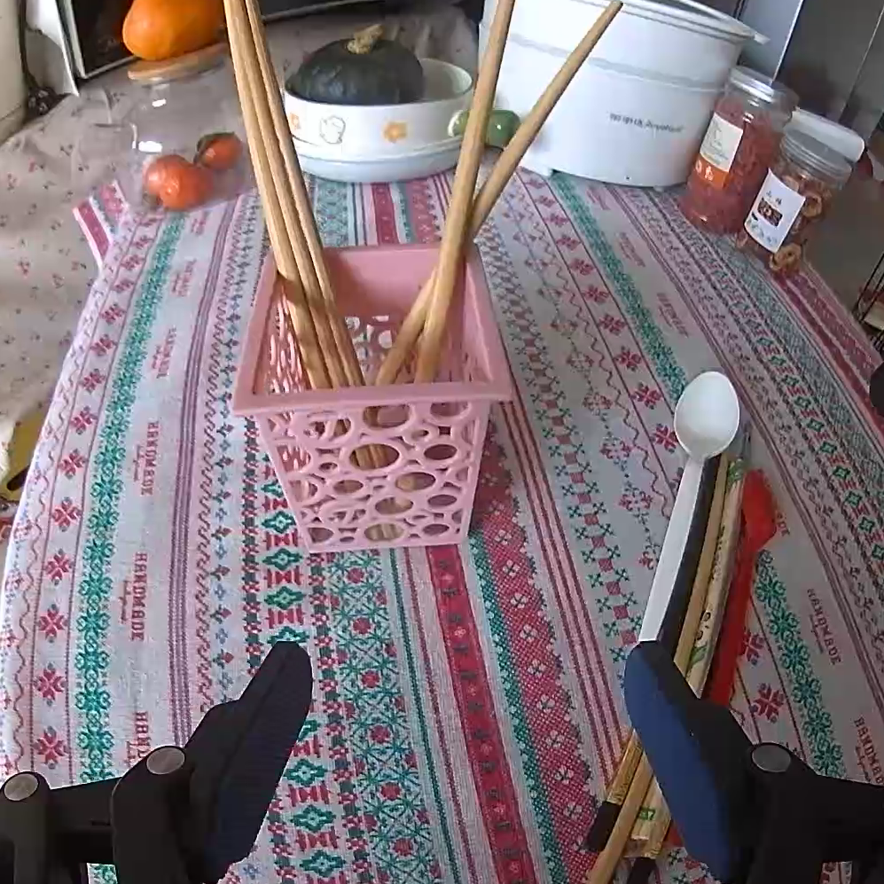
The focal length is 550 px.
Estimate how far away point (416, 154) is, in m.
0.340
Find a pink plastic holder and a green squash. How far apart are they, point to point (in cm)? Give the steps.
Pink plastic holder: at (322, 441), depth ≈ 16.0 cm
Green squash: at (366, 68), depth ≈ 29.6 cm
Difference across the image ≈ 30.2 cm
Depth difference = 29.6 − 16.0 = 13.6 cm
Distance = √(difference across the image² + depth difference²) = √(30.2² + 13.6²) = 33.1 cm
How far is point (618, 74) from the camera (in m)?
0.295
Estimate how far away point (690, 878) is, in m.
0.168
